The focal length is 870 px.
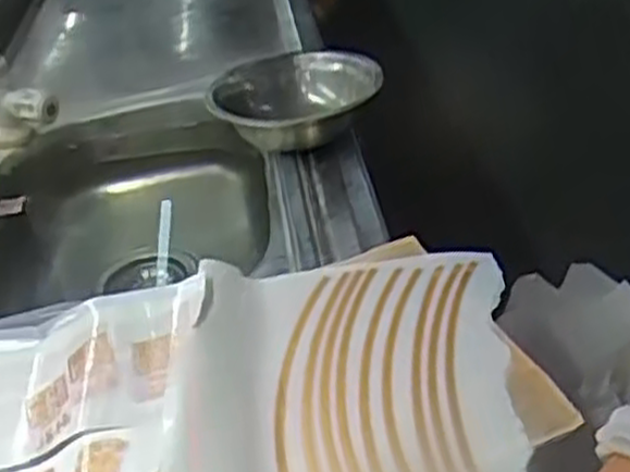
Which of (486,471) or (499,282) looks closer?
(486,471)

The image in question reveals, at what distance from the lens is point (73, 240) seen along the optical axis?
3.087 feet

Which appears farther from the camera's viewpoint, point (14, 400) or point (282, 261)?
point (282, 261)

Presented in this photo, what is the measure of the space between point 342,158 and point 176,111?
12.56 inches

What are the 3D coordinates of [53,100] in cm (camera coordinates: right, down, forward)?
(-29.1, -15.1, 96.6)

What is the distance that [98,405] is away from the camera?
21.00 inches

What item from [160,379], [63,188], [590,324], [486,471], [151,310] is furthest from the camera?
[590,324]

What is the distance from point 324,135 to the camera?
2.617 feet

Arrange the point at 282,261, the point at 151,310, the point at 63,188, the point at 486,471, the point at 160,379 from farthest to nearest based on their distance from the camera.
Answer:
the point at 63,188, the point at 282,261, the point at 151,310, the point at 160,379, the point at 486,471

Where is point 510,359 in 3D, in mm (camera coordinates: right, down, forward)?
(116, 73, 522)

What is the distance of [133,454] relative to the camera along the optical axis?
0.488m

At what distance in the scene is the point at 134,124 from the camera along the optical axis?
101.3 cm

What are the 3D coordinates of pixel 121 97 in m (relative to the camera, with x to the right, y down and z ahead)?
(-0.242, -0.174, 1.086)

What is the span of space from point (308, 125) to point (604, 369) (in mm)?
479

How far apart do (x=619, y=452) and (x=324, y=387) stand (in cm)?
19.3

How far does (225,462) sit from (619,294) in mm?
842

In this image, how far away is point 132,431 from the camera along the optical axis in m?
0.507

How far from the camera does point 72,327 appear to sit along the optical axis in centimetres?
62.3

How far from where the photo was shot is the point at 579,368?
1.144 m

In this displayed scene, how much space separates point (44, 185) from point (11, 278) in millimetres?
147

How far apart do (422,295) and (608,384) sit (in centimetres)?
52.2

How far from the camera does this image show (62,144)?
39.90 inches

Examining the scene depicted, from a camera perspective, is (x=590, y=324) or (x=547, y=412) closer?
(x=547, y=412)
